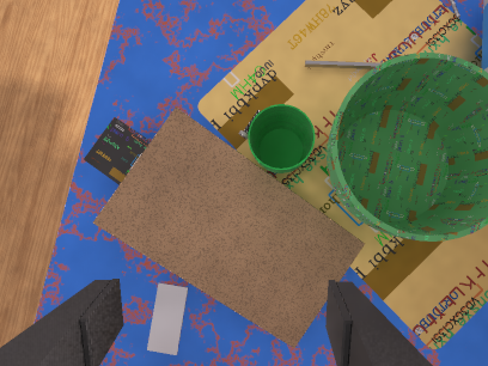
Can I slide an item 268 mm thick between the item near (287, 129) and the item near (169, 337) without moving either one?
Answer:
No.
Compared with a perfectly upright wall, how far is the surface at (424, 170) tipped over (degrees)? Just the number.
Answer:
90
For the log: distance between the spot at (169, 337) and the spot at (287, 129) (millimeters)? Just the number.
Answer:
255
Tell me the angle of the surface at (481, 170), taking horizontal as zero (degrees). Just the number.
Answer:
83
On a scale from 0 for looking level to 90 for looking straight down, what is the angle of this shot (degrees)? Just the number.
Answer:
82
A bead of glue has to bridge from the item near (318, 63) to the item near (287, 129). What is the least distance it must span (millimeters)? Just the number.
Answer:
70
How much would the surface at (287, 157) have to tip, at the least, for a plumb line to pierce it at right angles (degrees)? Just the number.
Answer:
0
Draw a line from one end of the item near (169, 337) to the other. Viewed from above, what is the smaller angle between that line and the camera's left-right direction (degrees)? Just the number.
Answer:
81
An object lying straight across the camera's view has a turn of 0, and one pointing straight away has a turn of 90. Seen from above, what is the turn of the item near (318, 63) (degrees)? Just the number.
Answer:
4
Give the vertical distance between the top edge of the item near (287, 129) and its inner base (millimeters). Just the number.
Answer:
59
